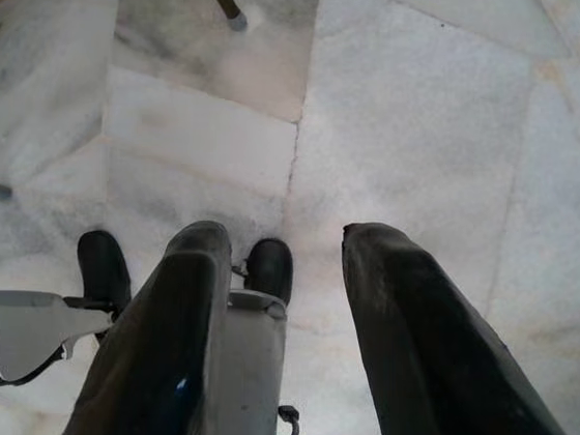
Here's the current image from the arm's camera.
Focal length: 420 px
how much behind point (x=356, y=300) is point (x=91, y=262)
51.7cm
If I'm looking through this camera, how far away is point (x=546, y=110)?
61.6cm
What distance separates point (x=440, y=34) from the camera?
61.1cm
